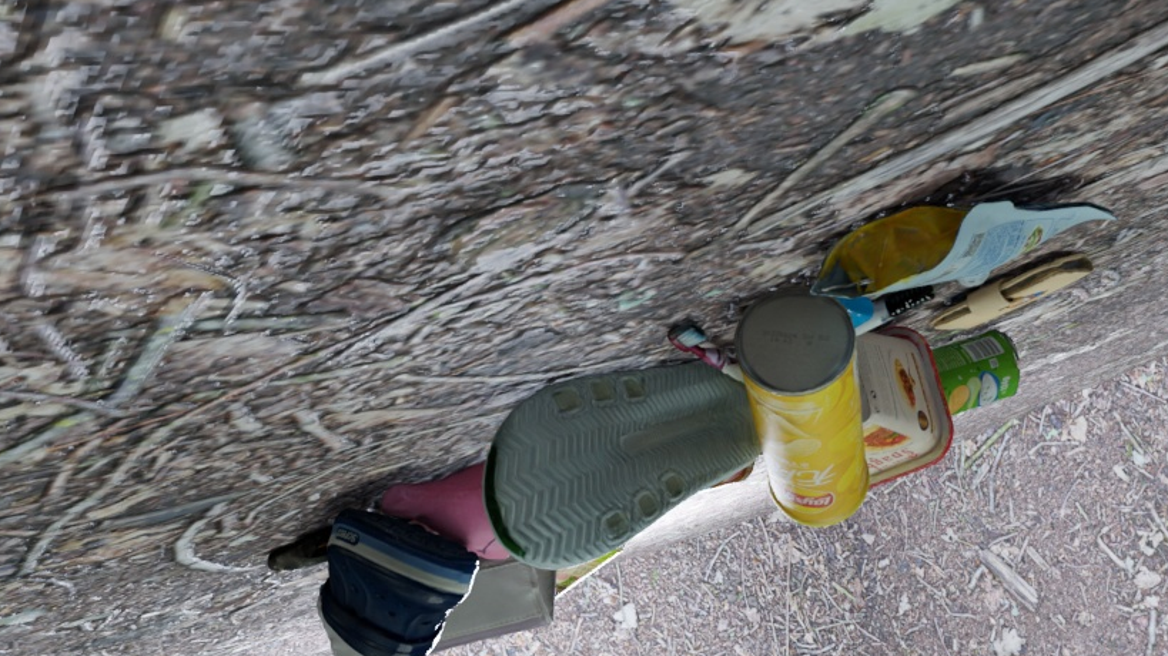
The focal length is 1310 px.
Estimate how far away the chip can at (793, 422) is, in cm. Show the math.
Edges: (782, 292), (840, 522)
Actual span across the view ≈ 14.9 cm
Span in the image = √((840 - 782)² + (522 - 292)²) = 237 px
Distance = focal length · actual span / span in the image = 1310 · 14.9 / 237 = 82.4 cm
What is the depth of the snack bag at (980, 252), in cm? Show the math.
Edges: (838, 242), (1113, 219)
Actual span across the view ≈ 15.3 cm
Span in the image = √((1113 - 838)² + (242 - 219)²) = 276 px
Distance = focal length · actual span / span in the image = 1310 · 15.3 / 276 = 72.6 cm
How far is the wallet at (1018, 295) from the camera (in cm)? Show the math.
Edges: (931, 329), (1087, 256)
Actual span across the view ≈ 13.4 cm
Span in the image = √((1087 - 931)² + (329 - 256)²) = 172 px
Distance = focal length · actual span / span in the image = 1310 · 13.4 / 172 = 102.1 cm
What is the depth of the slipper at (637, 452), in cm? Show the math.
Edges: (483, 502), (752, 413)
Actual span across the view ≈ 17.9 cm
Span in the image = √((752 - 483)² + (502 - 413)²) = 283 px
Distance = focal length · actual span / span in the image = 1310 · 17.9 / 283 = 82.9 cm
